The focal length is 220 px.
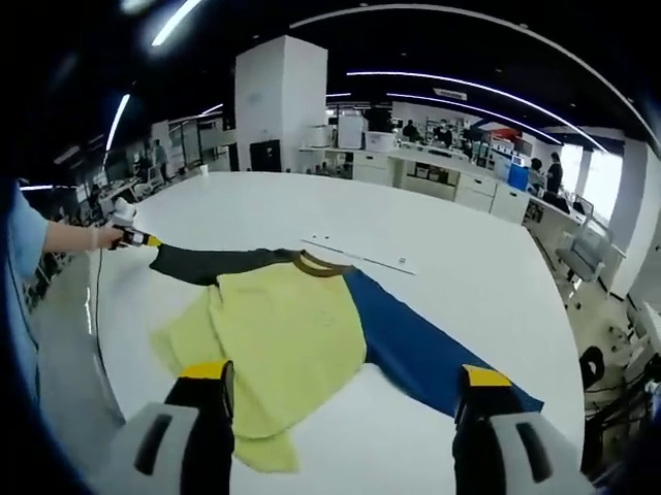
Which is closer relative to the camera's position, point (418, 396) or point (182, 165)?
point (418, 396)

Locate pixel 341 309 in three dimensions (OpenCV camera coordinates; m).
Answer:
(0.000, 0.076, 0.354)

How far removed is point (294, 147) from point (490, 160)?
4491 mm

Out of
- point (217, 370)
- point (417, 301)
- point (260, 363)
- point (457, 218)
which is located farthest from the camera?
point (457, 218)

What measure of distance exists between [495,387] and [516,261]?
2.069ft

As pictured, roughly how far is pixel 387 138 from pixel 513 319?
218.8 cm

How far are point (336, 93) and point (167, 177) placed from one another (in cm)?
526.5

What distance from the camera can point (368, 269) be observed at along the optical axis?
1.489ft

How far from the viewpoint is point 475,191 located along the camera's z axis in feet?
5.733

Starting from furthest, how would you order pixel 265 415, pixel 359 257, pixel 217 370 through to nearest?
pixel 359 257 > pixel 265 415 > pixel 217 370

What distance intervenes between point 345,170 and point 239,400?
2.962 metres

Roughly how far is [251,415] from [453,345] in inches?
12.01

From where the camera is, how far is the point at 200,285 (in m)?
0.395

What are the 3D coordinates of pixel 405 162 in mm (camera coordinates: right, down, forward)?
(889, -1417, 2710)

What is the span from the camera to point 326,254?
0.498 m

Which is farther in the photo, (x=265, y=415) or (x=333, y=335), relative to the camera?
(x=333, y=335)

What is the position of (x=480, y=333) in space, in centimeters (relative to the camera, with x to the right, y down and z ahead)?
(24.3, 12.2, 31.1)

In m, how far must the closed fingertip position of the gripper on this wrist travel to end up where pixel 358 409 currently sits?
0.159

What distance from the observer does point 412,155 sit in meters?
2.237

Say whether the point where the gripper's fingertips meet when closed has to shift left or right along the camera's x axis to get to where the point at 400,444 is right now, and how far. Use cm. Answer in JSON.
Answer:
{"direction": "right", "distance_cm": 5.7}

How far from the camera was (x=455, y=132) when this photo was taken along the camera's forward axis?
4.357 m

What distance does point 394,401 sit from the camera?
23.2 cm

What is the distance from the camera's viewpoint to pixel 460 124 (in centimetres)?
457.8

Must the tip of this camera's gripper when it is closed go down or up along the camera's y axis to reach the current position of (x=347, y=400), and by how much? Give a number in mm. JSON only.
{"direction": "down", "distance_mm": 117}

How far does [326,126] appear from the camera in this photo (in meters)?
2.159

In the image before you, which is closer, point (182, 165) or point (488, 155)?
point (488, 155)

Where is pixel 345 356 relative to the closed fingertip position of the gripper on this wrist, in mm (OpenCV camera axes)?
(-6, 71, 152)
